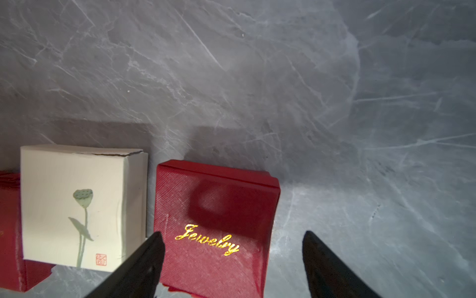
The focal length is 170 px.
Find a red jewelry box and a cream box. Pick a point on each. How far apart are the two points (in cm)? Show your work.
Red jewelry box: pixel (216, 227), depth ≈ 11.3 cm
Cream box: pixel (72, 201), depth ≈ 12.9 cm
Offset in the image plane ≈ 11.4 cm
Depth offset = 12.9 − 11.3 = 1.6 cm
Total distance = √(offset in the image plane² + depth offset²) = √(11.4² + 1.6²) = 11.5 cm
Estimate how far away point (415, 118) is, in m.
0.137
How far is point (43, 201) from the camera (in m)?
0.131
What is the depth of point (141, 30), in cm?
15.2
